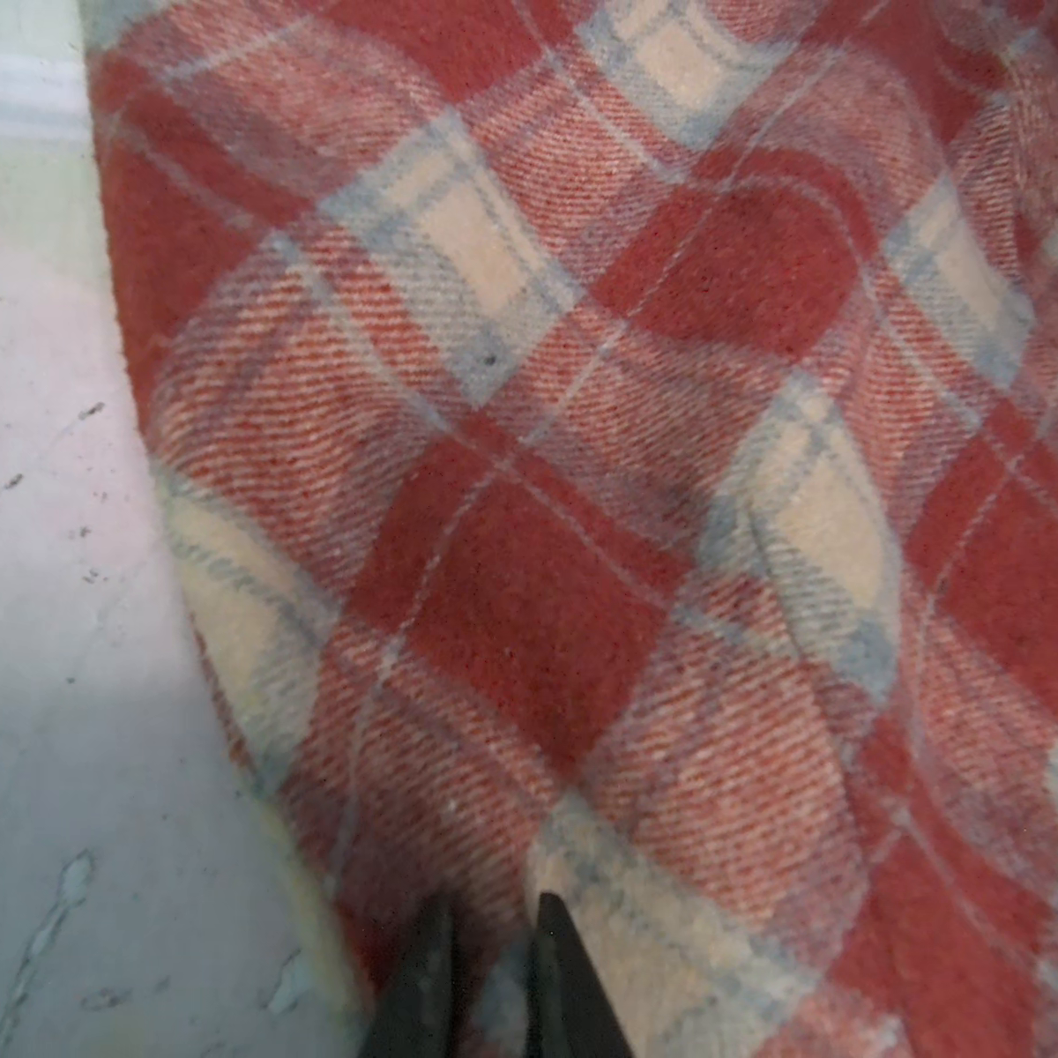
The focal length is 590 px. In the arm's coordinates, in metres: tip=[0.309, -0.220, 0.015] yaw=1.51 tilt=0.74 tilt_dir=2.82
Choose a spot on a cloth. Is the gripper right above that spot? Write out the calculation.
Cloth: at (742, 391)
Where the gripper would land: (482, 920)
Error right in the image ≈ 0.047 m
Error up in the image ≈ 0.085 m
Image right, in the arm's axes = (cos(yaw), sin(yaw)) = (cos(1.51), sin(1.51)) = (0.061, 0.998)
Image up, in the arm's axes = (-sin(yaw), cos(yaw)) = (-0.998, 0.061)
Move = error right * image right + error up * image up = 0.047 * (0.061, 0.998) + 0.085 * (-0.998, 0.061) = (-0.082, 0.052) m
Goal = tip + move = (0.309, -0.220) + (-0.082, 0.052) = (0.227, -0.168) m
Length of the move = sqrt((-0.082)^2 + 0.052^2) = 0.097 m
Lined up (within 0.02 m)? 0.097 >= 0.02, so no
